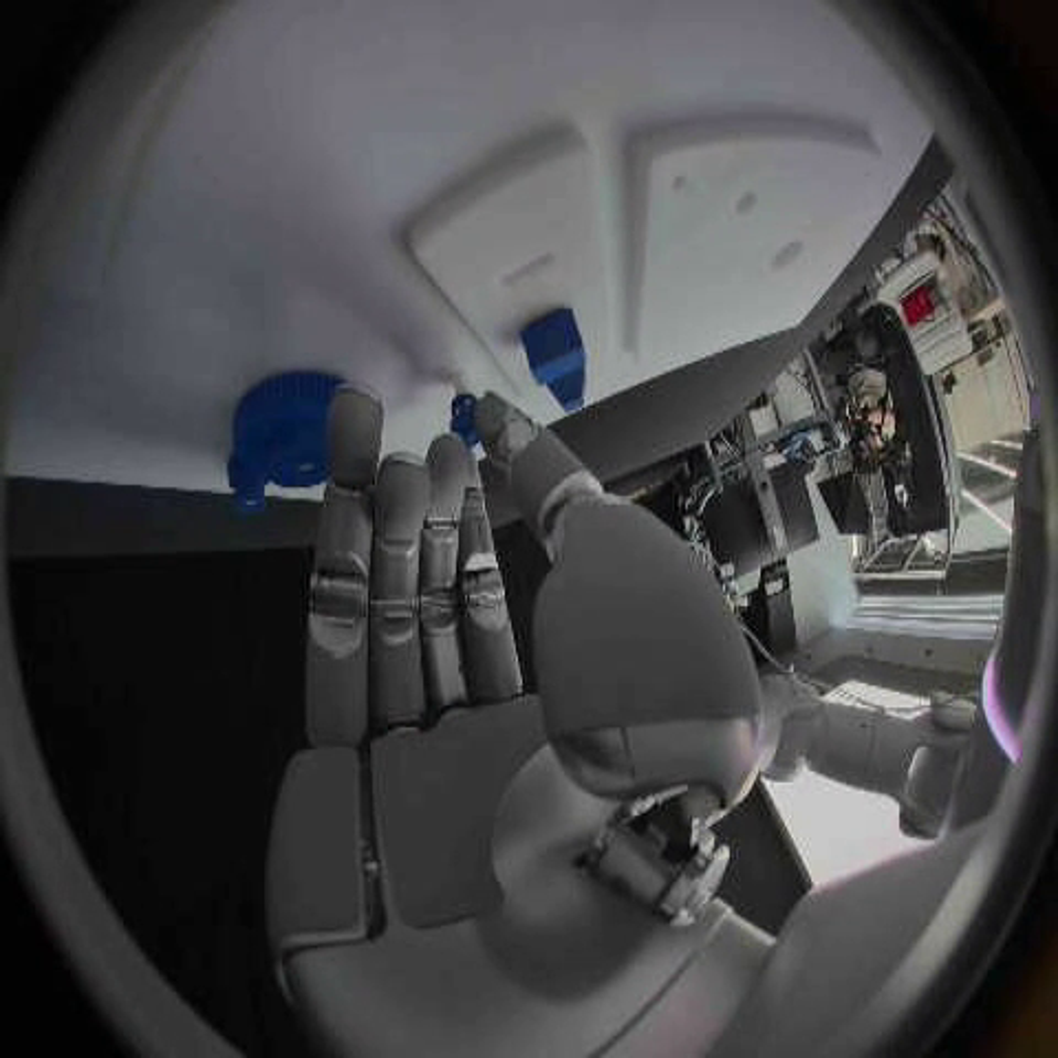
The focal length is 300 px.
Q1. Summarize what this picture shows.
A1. A grey robotic hand reaches toward a few blue parts on a pale surface, with cluttered equipment in the background on the right.

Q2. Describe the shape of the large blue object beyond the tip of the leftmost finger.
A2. It is rounded, with a ridged edge like a gear.

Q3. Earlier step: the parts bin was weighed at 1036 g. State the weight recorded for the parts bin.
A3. 1036 g

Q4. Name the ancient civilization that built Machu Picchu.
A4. Machu Picchu was built by the Inca.

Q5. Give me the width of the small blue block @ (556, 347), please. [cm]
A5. 2.1

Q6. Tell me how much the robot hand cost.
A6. Can't tell from the photo.

